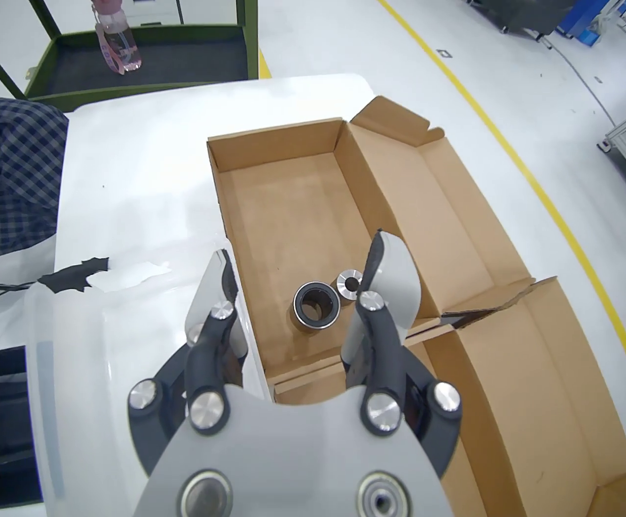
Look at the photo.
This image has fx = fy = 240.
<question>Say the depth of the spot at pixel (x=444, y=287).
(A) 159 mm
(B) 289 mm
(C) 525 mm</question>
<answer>B</answer>
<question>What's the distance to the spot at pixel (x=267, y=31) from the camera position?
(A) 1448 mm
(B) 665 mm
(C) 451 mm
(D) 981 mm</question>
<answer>A</answer>
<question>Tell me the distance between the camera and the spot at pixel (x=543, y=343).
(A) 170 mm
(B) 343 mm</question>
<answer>B</answer>
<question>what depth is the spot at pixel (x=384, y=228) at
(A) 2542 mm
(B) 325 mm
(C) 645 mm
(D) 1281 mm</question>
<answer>B</answer>
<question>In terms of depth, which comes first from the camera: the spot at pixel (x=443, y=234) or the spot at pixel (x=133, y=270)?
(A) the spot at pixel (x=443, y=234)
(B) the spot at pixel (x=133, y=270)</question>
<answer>B</answer>
